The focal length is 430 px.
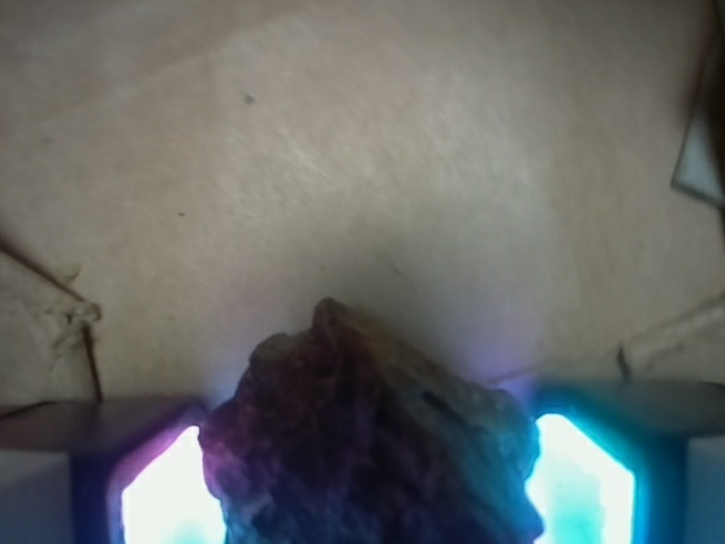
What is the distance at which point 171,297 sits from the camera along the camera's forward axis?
0.198 ft

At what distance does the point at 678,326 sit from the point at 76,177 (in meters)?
0.094

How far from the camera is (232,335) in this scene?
6.1 cm

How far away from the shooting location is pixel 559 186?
63mm

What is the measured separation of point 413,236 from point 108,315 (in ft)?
0.149

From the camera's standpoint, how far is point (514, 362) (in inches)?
2.52

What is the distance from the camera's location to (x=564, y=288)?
64 mm

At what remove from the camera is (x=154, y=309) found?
0.060 metres

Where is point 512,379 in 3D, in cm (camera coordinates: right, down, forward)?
(2.3, 1.6, 6.4)

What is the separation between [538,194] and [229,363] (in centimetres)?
5.2

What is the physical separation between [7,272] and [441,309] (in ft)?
0.210

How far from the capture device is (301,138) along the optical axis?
60mm

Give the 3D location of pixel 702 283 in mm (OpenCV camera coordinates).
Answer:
(54, 2, 65)

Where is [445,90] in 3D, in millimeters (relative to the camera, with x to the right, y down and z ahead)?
(12, -26, 61)

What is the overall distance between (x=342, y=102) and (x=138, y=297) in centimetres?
4.0

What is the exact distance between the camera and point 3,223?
0.060 meters

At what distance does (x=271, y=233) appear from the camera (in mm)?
60
